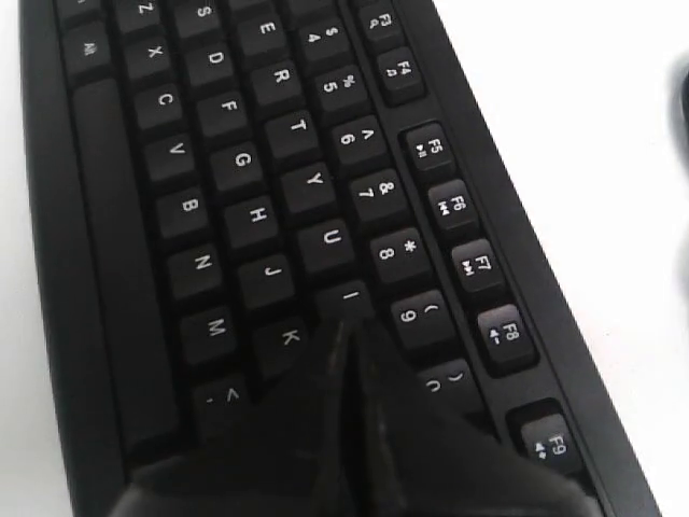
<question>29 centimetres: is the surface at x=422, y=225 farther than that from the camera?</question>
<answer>no</answer>
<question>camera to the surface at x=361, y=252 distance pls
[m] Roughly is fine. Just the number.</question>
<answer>0.15</answer>
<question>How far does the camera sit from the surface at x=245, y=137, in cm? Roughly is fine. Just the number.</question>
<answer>17</answer>
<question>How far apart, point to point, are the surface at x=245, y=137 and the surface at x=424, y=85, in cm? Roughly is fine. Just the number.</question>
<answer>6</answer>
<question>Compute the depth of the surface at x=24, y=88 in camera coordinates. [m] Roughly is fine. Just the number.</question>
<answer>0.18</answer>
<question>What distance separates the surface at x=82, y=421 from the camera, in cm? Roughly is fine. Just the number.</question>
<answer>15</answer>
